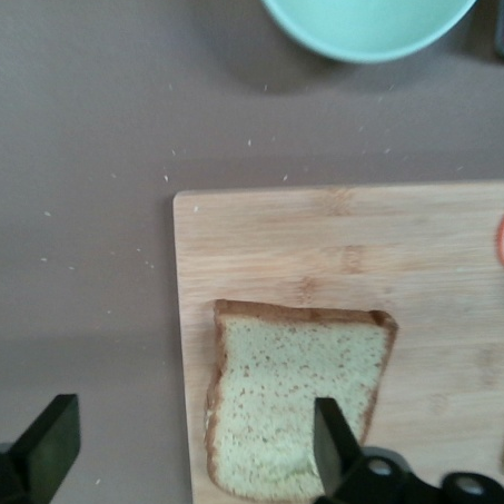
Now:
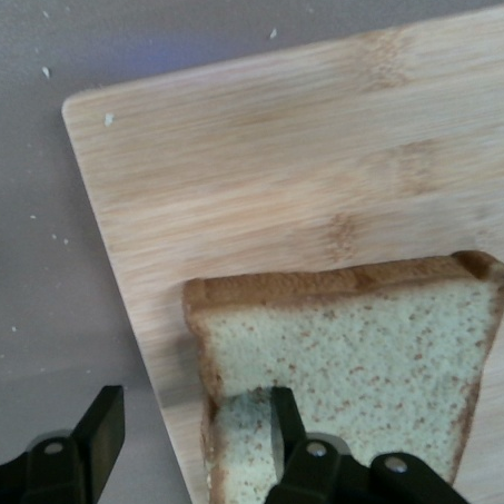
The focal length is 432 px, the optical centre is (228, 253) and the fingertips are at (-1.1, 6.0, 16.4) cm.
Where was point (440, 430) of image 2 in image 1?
[351, 418]
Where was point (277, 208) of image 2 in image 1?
[273, 268]
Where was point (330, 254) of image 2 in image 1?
[299, 298]
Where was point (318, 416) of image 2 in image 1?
[278, 393]
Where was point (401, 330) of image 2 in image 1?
[332, 348]
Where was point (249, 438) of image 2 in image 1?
[236, 398]
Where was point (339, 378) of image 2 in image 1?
[293, 370]
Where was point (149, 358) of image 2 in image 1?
[185, 342]
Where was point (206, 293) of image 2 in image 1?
[227, 306]
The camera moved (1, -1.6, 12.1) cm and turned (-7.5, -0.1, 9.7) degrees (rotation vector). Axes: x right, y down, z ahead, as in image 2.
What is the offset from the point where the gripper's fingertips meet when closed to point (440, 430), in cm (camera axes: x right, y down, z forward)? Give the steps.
In image 1: (351, 418)
Lens distortion: small
Corrected for the turn = (351, 418) rotated by (7.5, 0.1, -9.7) degrees = (368, 334)
Disparity in y = 334 - 430 = -96 px
Pixels from centre = 334 - 253 = 81 px
Depth = (focal length × move down - pixels from centre × move ahead) / disparity = (432 × (-1.6) - 81 × 12.1) / (-96) = (-691.2 - 980.1) / (-96) = -1671.3 / (-96) = 17.4 cm
Right of the camera = (x - centre x) × depth / focal length = (440 - 228) × 17.4 / 432 = 8.5 cm
Down from the camera = (y - centre y) × depth / focal length = (430 - 253) × 17.4 / 432 = 7.1 cm
From the fingertips = (right, down, depth) - fingertips = (8.5, 7.1, 17.4) - (-1.1, 6.0, 16.4) = (9.6, 1.1, 1.0) cm
Would the fingertips close on that exact spot? no
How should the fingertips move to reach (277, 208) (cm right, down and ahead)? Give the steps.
In image 1: (273, 268)
Lens distortion: small
Corrected for the turn = (273, 268) rotated by (7.5, 0.1, -9.7) degrees = (271, 204)
Disparity in x = 271 - 277 = -6 px, too small to triangulate
Depth by eye ≈ 14.7 cm
Right of the camera = (x - centre x) × depth / focal length = (277 - 228) × 14.7 / 432 = 1.7 cm
Down from the camera = (y - centre y) × depth / focal length = (208 - 253) × 14.7 / 432 = -1.5 cm
From the fingertips = (right, down, depth) - fingertips = (1.7, -1.5, 14.7) - (-1.1, 6.0, 16.4) = (2.8, -7.5, -1.7) cm
Would the fingertips close on that exact spot? no
